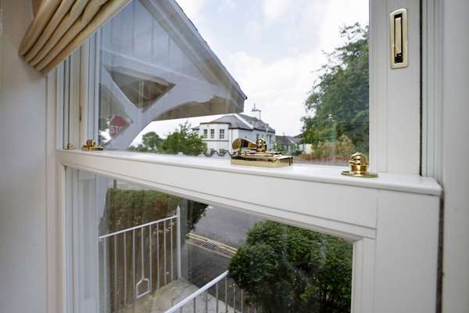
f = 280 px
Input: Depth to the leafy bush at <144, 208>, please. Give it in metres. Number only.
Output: 4.02
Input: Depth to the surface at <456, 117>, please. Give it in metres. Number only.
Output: 1.23
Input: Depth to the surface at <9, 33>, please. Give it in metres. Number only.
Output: 4.46
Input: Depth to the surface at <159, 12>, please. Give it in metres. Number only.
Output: 3.76
